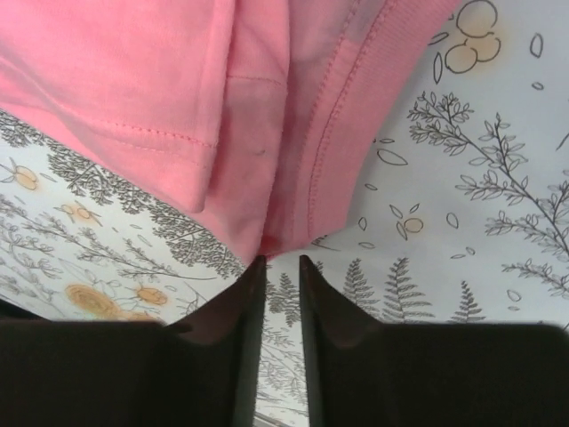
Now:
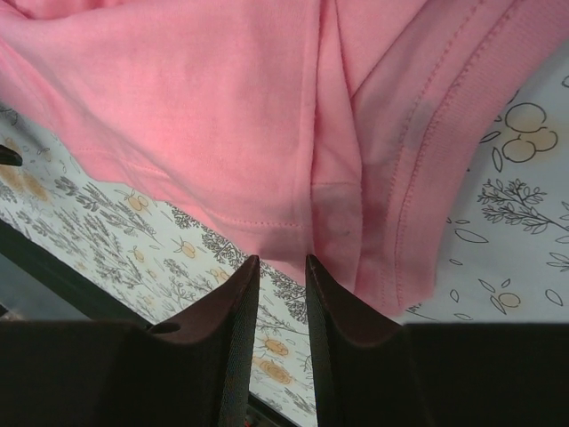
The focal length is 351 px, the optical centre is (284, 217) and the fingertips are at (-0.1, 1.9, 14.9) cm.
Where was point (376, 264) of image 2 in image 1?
[289, 192]
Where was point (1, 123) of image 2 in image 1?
out of view
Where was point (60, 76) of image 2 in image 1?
out of view
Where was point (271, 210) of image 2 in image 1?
[164, 109]
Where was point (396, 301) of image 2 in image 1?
[305, 232]
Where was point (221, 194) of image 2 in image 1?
[89, 77]
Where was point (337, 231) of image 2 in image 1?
[250, 149]
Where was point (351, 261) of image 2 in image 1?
[262, 192]
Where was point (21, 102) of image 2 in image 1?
out of view
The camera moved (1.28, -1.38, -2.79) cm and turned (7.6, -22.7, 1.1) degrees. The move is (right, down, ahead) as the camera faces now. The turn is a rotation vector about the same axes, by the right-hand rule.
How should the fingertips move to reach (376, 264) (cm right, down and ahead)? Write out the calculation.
Match in image 1: (289, 192)
Lens distortion: small
Corrected for the turn = (289, 192) rotated by (-7.6, 22.7, -1.1) degrees = (437, 238)
Disparity in x = 437 - 376 = 61 px
Pixels from centre = 437 - 284 = 153 px
Depth = (focal length * move right - pixels from centre * move ahead) / disparity = (351 * 1.28 - 153 * (-2.79)) / 61 = (449.28 - (-426.87)) / 61 = 876.15 / 61 = 14.4 cm
Right of the camera = (x - centre x) * depth / focal length = (376 - 284) * 14.4 / 351 = 3.8 cm
Down from the camera = (y - centre y) * depth / focal length = (264 - 217) * 14.4 / 351 = 1.9 cm
From the fingertips = (right, down, depth) - fingertips = (3.8, 1.9, 14.4) - (-0.1, 1.9, 14.9) = (3.9, 0.0, -0.5) cm
Between the fingers? maybe
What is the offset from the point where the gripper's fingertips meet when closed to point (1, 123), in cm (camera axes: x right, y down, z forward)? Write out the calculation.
Match in image 1: out of view, so can't triangulate
Estimated depth ~ 26.2 cm
Right of the camera ~ -21.5 cm
Down from the camera ~ -7.1 cm
From the fingertips = (right, down, depth) - fingertips = (-21.5, -7.1, 26.2) - (-0.1, 1.9, 14.9) = (-21.4, -9.0, 11.3) cm
Between the fingers? no
